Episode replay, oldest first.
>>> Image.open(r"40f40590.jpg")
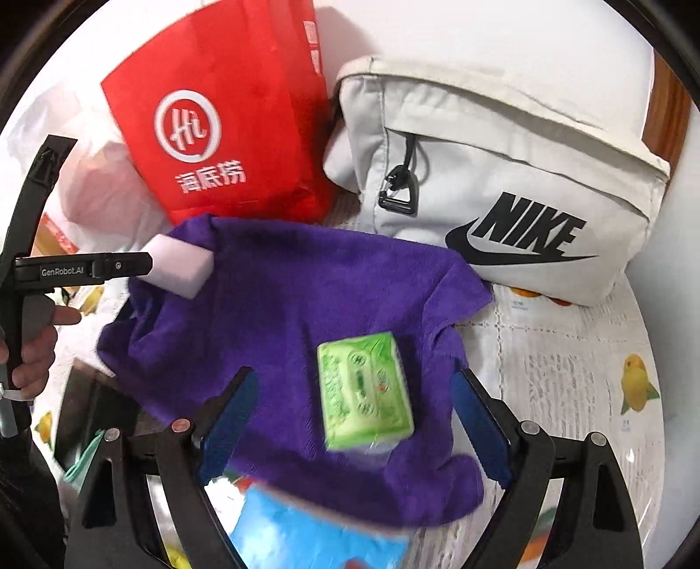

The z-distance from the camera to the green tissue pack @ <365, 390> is 162 mm.
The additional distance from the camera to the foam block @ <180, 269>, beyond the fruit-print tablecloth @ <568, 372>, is 56 mm.
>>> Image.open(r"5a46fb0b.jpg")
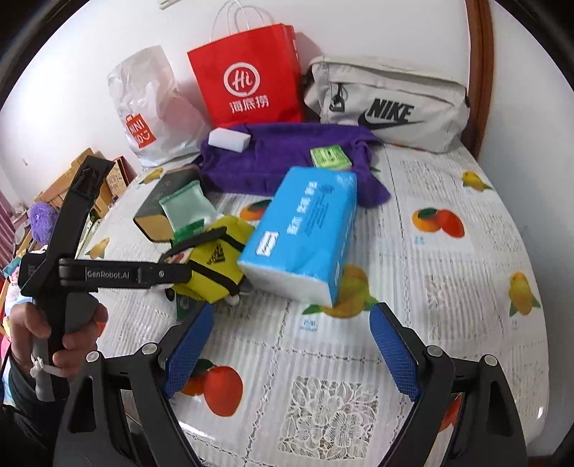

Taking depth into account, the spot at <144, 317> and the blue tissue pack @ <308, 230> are 240 mm apart.
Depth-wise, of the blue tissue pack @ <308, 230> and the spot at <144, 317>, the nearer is the blue tissue pack @ <308, 230>.
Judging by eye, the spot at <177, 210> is 274 mm from the camera.
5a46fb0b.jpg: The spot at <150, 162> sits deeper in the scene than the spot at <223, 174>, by 172 mm.
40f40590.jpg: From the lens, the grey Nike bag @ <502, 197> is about 163 mm away.
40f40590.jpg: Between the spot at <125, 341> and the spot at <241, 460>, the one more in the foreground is the spot at <241, 460>.
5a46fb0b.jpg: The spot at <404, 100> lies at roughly 318 mm from the camera.
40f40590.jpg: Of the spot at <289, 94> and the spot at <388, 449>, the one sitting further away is the spot at <289, 94>.
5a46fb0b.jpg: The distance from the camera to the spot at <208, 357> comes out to 197 mm.
